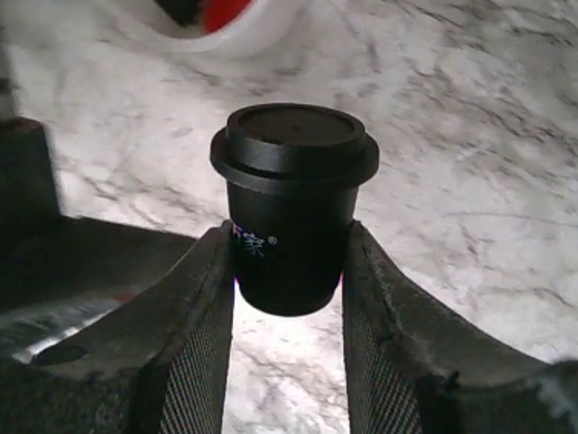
How far away does the surface at (19, 74) sit from the point where this was shot? (Unit: millimeters)
423
what is distance between the surface at (545, 255) and the surface at (434, 138)
(Unit: millimeters)
81
Give me the depth of the surface at (545, 255). (Unit: millimeters)
299
how far away is the surface at (411, 78) from the camera in this shot
(Unit: millimeters)
323
